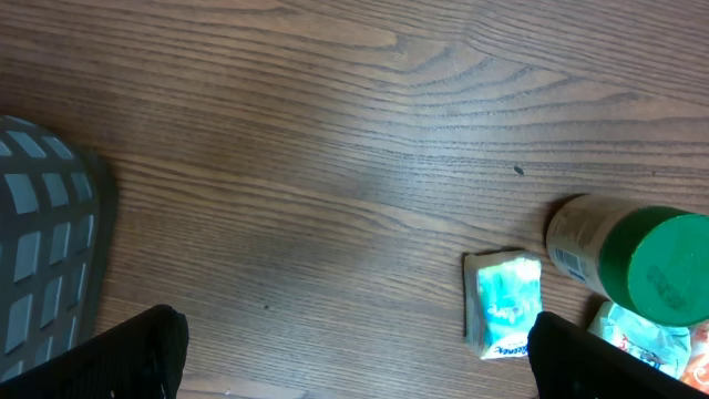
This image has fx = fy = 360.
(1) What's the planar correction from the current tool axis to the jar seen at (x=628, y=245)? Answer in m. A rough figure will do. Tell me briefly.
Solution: It's 0.15 m to the right and 0.04 m down.
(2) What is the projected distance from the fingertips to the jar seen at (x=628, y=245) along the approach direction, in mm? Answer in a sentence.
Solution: Measured along the approach axis, the fingertips are short of the jar seen at (x=628, y=245) by 97 mm.
